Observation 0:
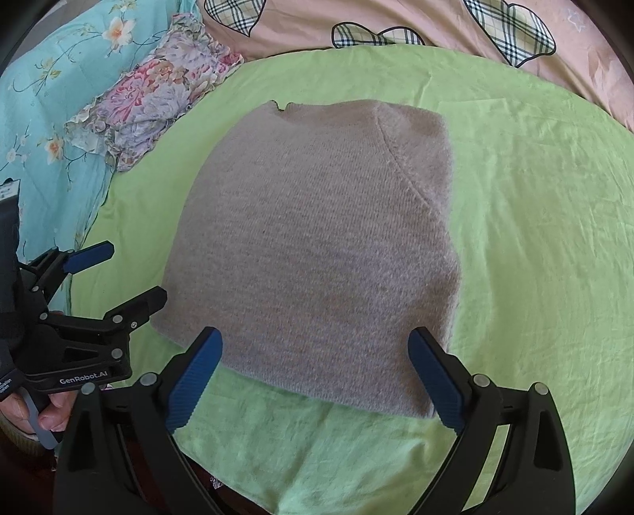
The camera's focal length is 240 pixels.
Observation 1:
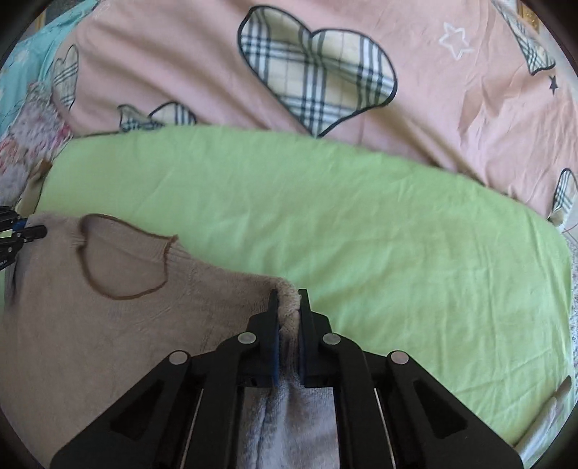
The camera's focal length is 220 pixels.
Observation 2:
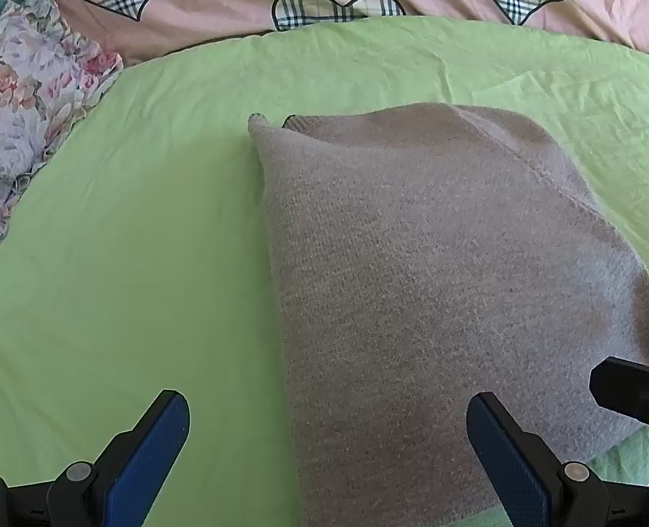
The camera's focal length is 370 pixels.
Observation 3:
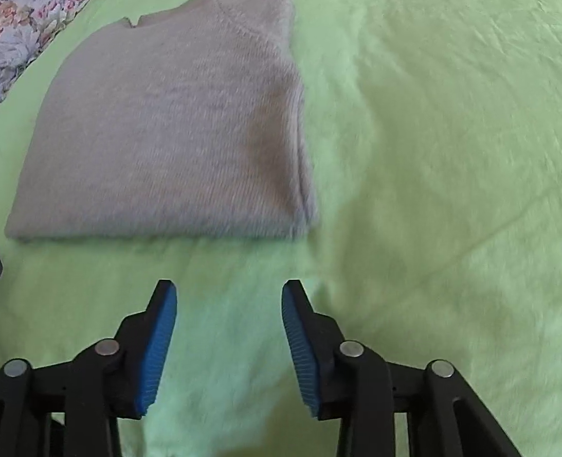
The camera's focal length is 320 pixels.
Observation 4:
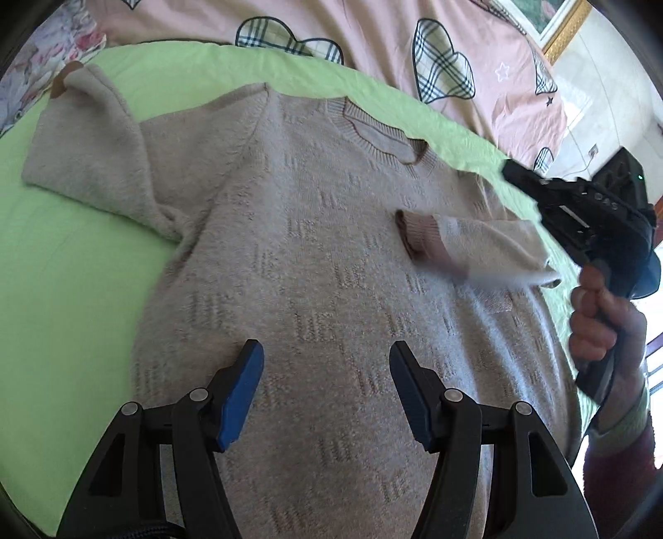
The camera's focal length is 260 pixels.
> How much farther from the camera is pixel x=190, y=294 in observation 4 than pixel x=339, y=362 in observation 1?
0.057 metres
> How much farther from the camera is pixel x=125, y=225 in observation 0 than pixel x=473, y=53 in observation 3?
0.100 metres
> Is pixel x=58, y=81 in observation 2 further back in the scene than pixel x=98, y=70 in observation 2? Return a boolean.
false
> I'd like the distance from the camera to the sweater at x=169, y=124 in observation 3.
0.168 metres
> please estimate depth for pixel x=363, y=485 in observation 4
0.107 metres
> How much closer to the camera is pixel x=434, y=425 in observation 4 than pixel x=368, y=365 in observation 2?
0.082 metres
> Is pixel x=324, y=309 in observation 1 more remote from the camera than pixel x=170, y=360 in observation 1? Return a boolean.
true
